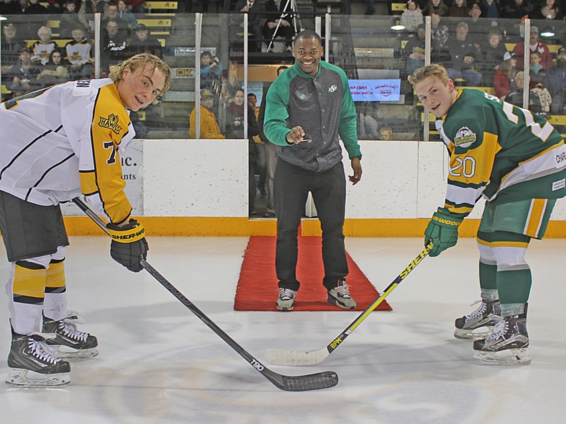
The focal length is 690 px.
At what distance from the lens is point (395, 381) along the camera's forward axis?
7.48 feet

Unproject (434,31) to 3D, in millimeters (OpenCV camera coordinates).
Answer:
(1362, -1628, 6210)

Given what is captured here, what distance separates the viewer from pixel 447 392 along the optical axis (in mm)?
2166

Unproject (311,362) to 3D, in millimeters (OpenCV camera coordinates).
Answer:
(101, 533, 2436)

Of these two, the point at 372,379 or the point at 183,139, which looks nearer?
the point at 372,379

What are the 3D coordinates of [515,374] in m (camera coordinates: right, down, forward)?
(0.79, 0.55, 2.35)

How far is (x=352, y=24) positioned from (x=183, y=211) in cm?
229

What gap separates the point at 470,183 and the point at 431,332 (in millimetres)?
819

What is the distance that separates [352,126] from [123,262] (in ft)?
5.59

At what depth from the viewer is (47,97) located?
215 cm

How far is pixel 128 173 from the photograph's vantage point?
234 inches

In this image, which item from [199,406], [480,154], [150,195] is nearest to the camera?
[199,406]

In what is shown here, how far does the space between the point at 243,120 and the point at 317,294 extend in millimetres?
2830

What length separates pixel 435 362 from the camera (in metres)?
2.49

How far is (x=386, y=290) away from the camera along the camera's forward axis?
2566 mm

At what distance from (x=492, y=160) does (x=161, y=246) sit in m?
3.47

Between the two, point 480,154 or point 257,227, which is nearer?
point 480,154

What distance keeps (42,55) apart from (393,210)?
11.4ft

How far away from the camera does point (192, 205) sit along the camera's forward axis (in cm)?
600

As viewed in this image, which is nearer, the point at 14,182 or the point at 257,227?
the point at 14,182

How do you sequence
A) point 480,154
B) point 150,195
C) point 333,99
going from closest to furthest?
point 480,154
point 333,99
point 150,195

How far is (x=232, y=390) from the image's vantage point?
7.12ft

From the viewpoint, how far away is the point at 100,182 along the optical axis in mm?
2037
